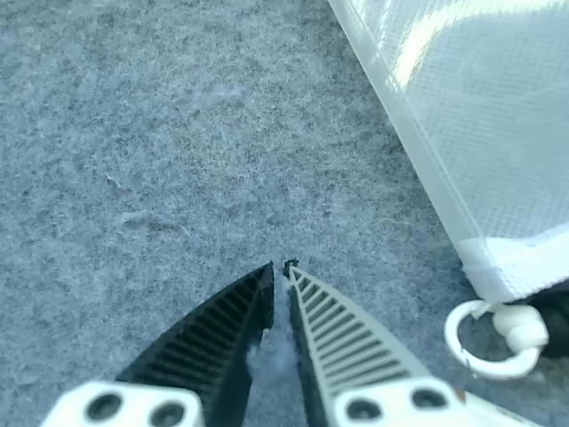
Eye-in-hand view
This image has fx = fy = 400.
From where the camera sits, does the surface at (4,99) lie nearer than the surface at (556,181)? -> no
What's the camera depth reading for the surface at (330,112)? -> roughly 14.4 centimetres
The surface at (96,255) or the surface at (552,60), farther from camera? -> the surface at (96,255)
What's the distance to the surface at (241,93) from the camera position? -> roughly 15.1 centimetres
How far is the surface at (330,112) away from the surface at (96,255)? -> roughly 10.3 centimetres
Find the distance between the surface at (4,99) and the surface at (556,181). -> roughly 21.4 centimetres
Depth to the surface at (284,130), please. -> roughly 14.6 centimetres
